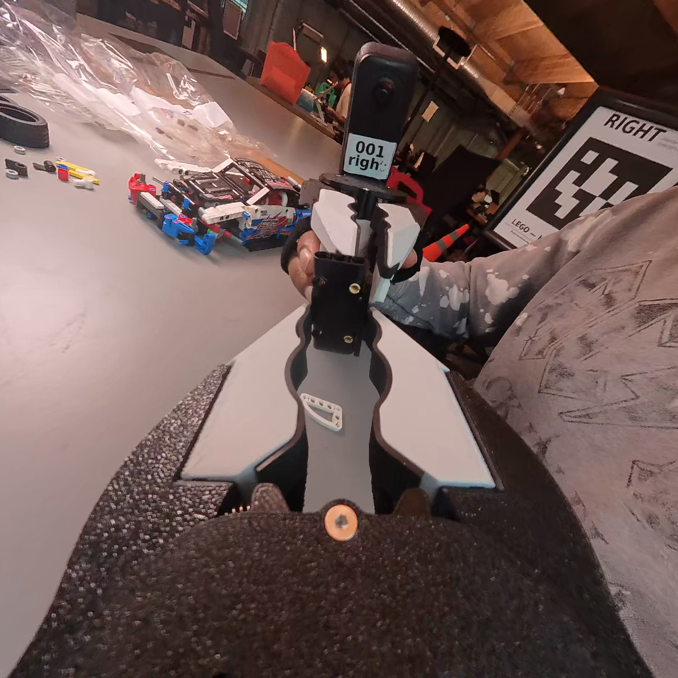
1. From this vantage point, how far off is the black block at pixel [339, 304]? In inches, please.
5.1in
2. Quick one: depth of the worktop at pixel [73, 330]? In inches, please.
7.3in
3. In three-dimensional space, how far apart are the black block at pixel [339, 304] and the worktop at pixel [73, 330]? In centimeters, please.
18.3cm
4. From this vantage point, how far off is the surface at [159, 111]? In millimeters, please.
412mm
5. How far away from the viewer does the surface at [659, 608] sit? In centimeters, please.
14.9cm
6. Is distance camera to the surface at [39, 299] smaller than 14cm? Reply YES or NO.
NO
